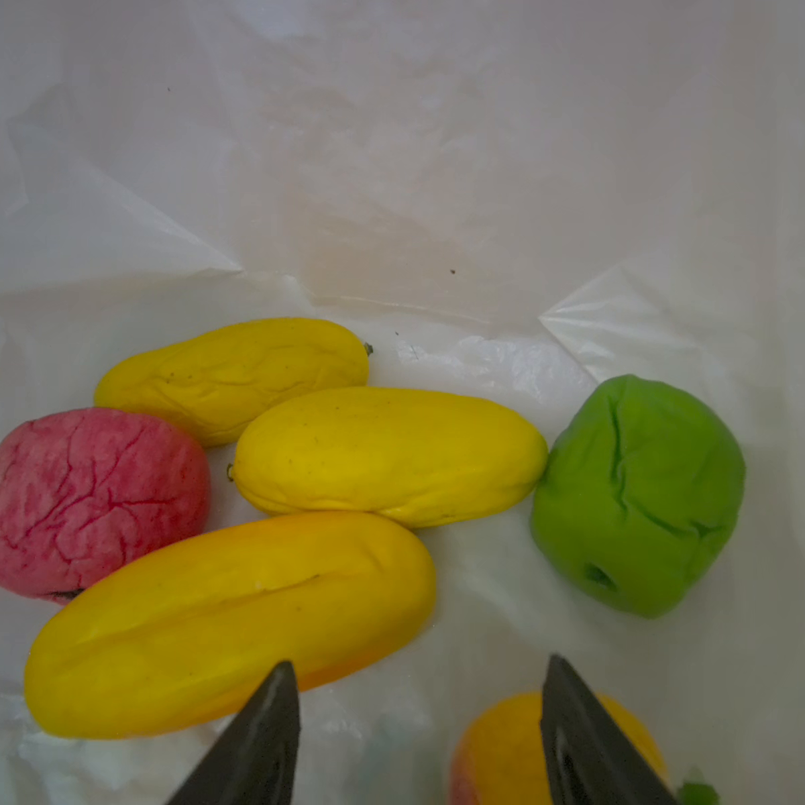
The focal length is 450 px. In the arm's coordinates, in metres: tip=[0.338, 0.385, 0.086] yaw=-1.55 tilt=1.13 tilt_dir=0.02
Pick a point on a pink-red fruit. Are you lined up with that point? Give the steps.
Pink-red fruit: at (88, 502)
Going straight down, the gripper lands at: (416, 730)
Gap right in the picture ≈ -0.103 m
Gap up in the picture ≈ 0.053 m
Picture right, in the arm's axes = (cos(yaw), sin(yaw)) = (cos(-1.55), sin(-1.55)) = (0.021, -1.000)
Picture up, in the arm's axes = (-sin(yaw), cos(yaw)) = (1.000, 0.021)
Move = gap right × picture right + gap up × picture up = -0.103 × (0.021, -1.000) + 0.053 × (1.000, 0.021) = (0.051, 0.104) m
Target = tip + move = (0.338, 0.385) + (0.051, 0.104) = (0.389, 0.489) m
Length of the move = √(0.051² + 0.104²) = 0.116 m
Lined up (within 0.02 m)? 0.116 ≥ 0.02, so no
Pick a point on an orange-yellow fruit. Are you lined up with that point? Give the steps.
Orange-yellow fruit: at (501, 753)
Going straight down, the gripper lands at: (416, 730)
Gap right in the picture ≈ 0.023 m
Gap up in the picture ≈ -0.008 m
Picture right, in the arm's axes = (cos(yaw), sin(yaw)) = (cos(-1.55), sin(-1.55)) = (0.021, -1.000)
Picture up, in the arm's axes = (-sin(yaw), cos(yaw)) = (1.000, 0.021)
Move = gap right × picture right + gap up × picture up = 0.023 × (0.021, -1.000) + (-0.008) × (1.000, 0.021) = (-0.008, -0.023) m
Target = tip + move = (0.338, 0.385) + (-0.008, -0.023) = (0.330, 0.362) m
Length of the move = √((-0.008)² + (-0.023)²) = 0.024 m
Lined up (within 0.02 m)? 0.024 ≥ 0.02, so no
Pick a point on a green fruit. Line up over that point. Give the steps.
Green fruit: at (636, 495)
Going straight down, the gripper lands at: (416, 730)
Gap right in the picture ≈ 0.073 m
Gap up in the picture ≈ 0.055 m
Picture right, in the arm's axes = (cos(yaw), sin(yaw)) = (cos(-1.55), sin(-1.55)) = (0.021, -1.000)
Picture up, in the arm's axes = (-sin(yaw), cos(yaw)) = (1.000, 0.021)
Move = gap right × picture right + gap up × picture up = 0.073 × (0.021, -1.000) + 0.055 × (1.000, 0.021) = (0.057, -0.072) m
Target = tip + move = (0.338, 0.385) + (0.057, -0.072) = (0.395, 0.313) m
Length of the move = √(0.057² + (-0.072)²) = 0.092 m
Lined up to begin with (within 0.02 m)? 0.092 ≥ 0.02, so no
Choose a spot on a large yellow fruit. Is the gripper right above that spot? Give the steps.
Large yellow fruit: at (236, 621)
Going straight down, the gripper lands at: (416, 730)
Gap right in the picture ≈ -0.052 m
Gap up in the picture ≈ 0.021 m
Picture right, in the arm's axes = (cos(yaw), sin(yaw)) = (cos(-1.55), sin(-1.55)) = (0.021, -1.000)
Picture up, in the arm's axes = (-sin(yaw), cos(yaw)) = (1.000, 0.021)
Move = gap right × picture right + gap up × picture up = -0.052 × (0.021, -1.000) + 0.021 × (1.000, 0.021) = (0.020, 0.052) m
Target = tip + move = (0.338, 0.385) + (0.020, 0.052) = (0.358, 0.437) m
Length of the move = √(0.020² + 0.052²) = 0.056 m
Lined up (within 0.02 m)? 0.056 ≥ 0.02, so no
